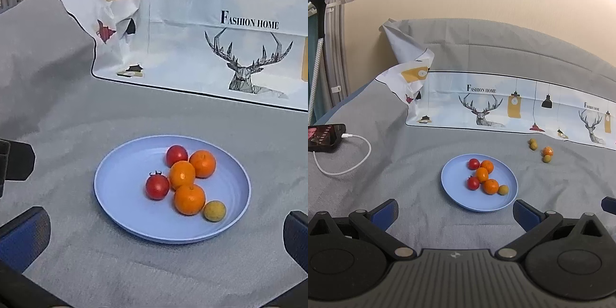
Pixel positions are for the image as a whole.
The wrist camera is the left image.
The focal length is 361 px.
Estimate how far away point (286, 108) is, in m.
0.642
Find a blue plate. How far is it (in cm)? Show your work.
Position in the image: (123, 214)
Edges: (93, 189), (250, 189)
Size in the image = 250 - 93 = 157 px
Physical size: about 19.4 cm
Distance = focal length * physical size / size in the image = 361 * 19.4 / 157 = 44.6 cm
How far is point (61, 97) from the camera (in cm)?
60.9
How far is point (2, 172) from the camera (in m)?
0.130
